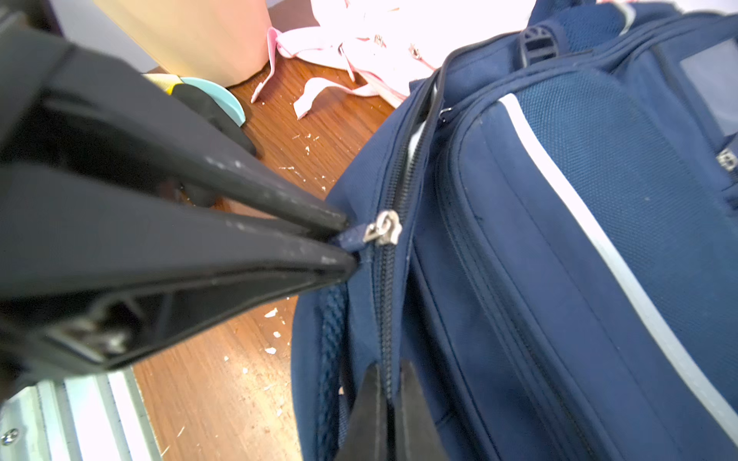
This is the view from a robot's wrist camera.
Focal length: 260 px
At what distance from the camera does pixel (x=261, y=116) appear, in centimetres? Approximately 35 cm
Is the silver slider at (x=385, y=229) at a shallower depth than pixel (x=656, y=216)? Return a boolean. True
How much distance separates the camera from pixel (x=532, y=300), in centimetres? Approximately 13 cm
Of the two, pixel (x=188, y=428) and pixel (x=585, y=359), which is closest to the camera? Pixel (x=585, y=359)
